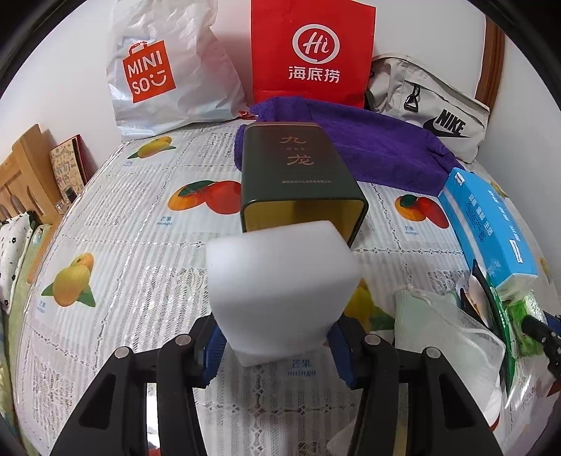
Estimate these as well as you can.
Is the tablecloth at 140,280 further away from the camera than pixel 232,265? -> Yes
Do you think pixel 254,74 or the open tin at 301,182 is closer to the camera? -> The open tin at 301,182, it seems.
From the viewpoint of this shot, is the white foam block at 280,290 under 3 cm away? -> No
